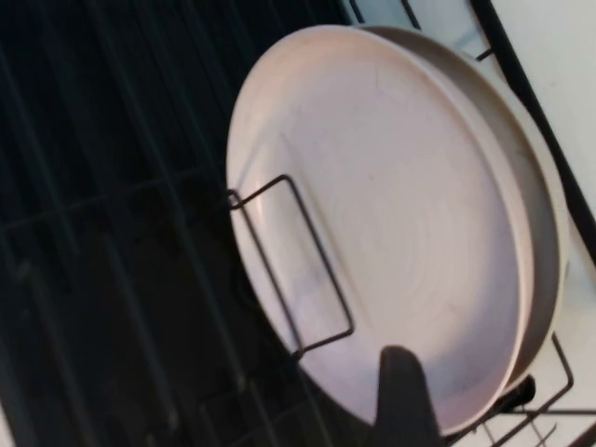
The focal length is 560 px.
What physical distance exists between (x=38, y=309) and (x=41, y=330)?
0.012m

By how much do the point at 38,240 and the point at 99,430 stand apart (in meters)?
0.114

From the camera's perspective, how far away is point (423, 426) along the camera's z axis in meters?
0.084

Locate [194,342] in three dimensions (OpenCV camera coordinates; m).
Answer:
(-0.061, 0.071, 0.354)

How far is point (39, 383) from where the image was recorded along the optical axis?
0.308 meters

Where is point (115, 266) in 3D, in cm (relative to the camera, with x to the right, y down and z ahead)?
(-10.7, 2.3, 34.7)

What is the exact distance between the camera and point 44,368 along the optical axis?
1.021 ft

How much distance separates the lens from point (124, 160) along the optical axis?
0.369 m

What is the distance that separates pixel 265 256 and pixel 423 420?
0.878ft

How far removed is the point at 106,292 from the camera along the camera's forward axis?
1.115 feet

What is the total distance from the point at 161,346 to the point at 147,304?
1.07 inches

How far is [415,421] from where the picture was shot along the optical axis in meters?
0.085

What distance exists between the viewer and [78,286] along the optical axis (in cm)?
33.4

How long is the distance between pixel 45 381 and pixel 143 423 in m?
0.060

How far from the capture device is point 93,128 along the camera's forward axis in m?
0.368

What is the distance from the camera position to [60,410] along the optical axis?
309 mm

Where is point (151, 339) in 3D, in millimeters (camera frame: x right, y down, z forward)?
(-85, 67, 344)

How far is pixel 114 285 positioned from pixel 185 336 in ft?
0.178
